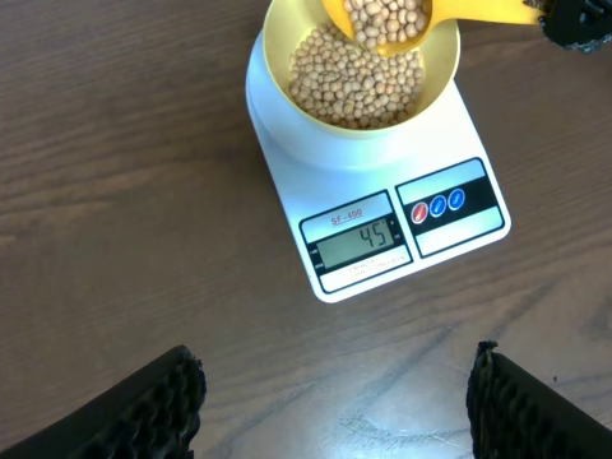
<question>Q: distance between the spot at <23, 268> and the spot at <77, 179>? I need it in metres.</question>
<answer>approximately 0.075 m</answer>
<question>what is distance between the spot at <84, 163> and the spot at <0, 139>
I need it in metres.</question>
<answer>approximately 0.070 m</answer>
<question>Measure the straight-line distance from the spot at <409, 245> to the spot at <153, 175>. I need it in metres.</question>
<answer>approximately 0.200 m</answer>
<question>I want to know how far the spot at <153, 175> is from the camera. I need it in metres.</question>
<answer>approximately 0.326 m</answer>
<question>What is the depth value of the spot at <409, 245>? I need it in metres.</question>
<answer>approximately 0.288 m</answer>
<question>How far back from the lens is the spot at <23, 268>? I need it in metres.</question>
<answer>approximately 0.320 m</answer>
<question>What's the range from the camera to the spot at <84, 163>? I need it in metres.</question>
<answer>approximately 0.331 m</answer>
